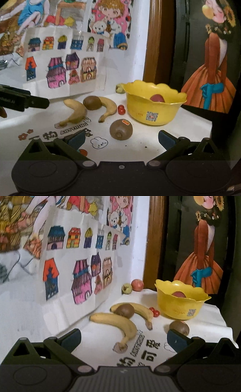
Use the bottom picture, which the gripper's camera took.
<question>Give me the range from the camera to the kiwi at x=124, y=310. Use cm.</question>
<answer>41.3 cm.</answer>
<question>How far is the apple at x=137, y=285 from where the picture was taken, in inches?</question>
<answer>26.9 in.</answer>
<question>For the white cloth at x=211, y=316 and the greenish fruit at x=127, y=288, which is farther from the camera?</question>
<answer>The greenish fruit.</answer>
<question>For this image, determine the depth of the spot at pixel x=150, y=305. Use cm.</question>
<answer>55.4 cm.</answer>
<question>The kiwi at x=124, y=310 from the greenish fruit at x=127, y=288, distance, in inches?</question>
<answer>9.2 in.</answer>
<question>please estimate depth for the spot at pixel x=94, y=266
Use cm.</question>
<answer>36.8 cm.</answer>
